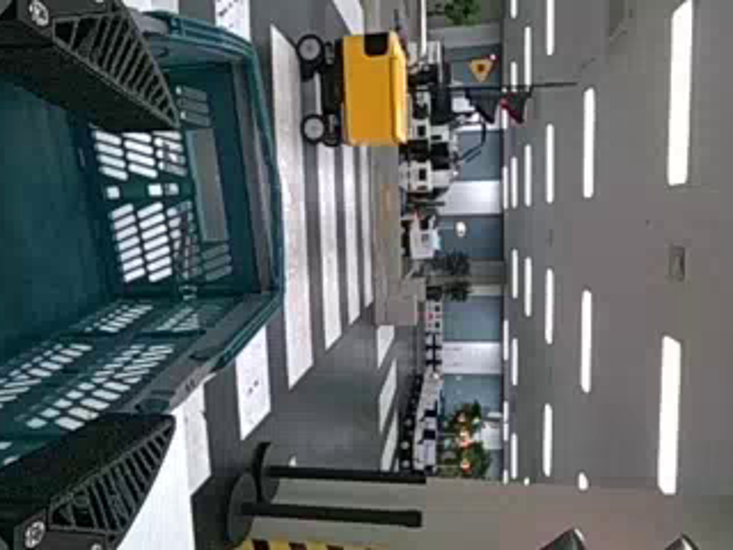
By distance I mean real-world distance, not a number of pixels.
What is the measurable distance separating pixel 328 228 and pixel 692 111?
2777 mm

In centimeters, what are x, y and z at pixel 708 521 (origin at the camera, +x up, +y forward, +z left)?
(-122.0, 245.4, -169.3)

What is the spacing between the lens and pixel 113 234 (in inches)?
16.06

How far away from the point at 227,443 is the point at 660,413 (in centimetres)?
339.5

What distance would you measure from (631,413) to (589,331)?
1.509 m

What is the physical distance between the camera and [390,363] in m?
8.094

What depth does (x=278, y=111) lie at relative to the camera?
301.8 centimetres

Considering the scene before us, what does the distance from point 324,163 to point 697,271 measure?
111.99 inches

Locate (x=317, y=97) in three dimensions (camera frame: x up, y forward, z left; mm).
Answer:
(1407, 3914, 390)

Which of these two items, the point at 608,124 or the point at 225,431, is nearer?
the point at 225,431

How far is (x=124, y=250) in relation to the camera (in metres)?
0.409

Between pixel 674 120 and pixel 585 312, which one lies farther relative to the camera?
pixel 585 312

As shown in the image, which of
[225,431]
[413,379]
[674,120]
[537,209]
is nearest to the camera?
[225,431]

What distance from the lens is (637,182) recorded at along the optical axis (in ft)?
14.417

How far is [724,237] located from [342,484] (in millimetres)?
2785

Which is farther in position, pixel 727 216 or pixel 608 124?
pixel 608 124

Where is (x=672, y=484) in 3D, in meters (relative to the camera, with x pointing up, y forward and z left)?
(-1.585, 3.744, -2.308)

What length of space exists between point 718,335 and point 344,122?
2825 mm

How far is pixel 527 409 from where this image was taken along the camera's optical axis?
10.076 metres

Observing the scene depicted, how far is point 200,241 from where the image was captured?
0.400 meters

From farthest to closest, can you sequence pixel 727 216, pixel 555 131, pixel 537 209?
pixel 537 209 → pixel 555 131 → pixel 727 216

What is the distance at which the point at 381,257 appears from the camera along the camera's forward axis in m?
6.830

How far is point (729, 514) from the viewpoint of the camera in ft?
8.208
